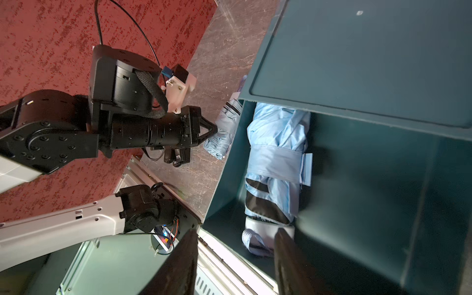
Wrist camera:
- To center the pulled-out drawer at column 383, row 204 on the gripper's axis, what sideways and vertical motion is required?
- right: 14.6 cm; down: 3.3 cm
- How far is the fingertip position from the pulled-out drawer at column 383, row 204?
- 16.1 cm
